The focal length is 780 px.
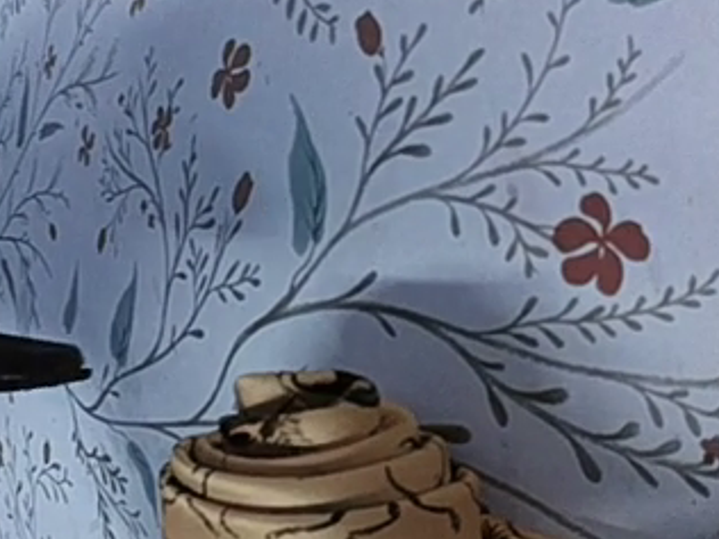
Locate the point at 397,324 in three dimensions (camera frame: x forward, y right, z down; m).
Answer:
(0.133, 0.006, 0.009)

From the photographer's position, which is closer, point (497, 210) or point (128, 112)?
point (497, 210)

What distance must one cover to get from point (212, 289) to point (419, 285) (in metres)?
0.07

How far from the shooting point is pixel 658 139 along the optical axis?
0.10m

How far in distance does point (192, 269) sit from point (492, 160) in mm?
95

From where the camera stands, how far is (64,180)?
262 mm

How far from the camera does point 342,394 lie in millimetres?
104

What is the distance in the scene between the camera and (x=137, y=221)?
212 mm

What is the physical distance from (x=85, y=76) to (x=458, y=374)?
0.620 feet

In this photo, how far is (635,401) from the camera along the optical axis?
98 millimetres

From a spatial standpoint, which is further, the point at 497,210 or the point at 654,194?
the point at 497,210

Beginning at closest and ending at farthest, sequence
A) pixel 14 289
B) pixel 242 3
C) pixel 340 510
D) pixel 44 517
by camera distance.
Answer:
1. pixel 340 510
2. pixel 242 3
3. pixel 44 517
4. pixel 14 289

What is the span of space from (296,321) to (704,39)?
3.73 inches

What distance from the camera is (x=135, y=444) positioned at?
21.5cm

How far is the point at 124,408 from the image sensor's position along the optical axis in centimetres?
22.1

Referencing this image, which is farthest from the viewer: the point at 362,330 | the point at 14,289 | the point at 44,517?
the point at 14,289

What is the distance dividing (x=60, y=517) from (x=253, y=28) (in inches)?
7.92

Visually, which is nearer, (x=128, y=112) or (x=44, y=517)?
(x=128, y=112)

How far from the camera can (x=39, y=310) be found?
0.28 meters

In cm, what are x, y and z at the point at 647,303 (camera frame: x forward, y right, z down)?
(9.7, 3.8, 0.4)

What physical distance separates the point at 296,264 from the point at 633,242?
0.244ft

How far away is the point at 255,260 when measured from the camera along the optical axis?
0.17 m

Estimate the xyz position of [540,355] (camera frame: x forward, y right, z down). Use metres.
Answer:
(0.110, 0.026, 0.013)
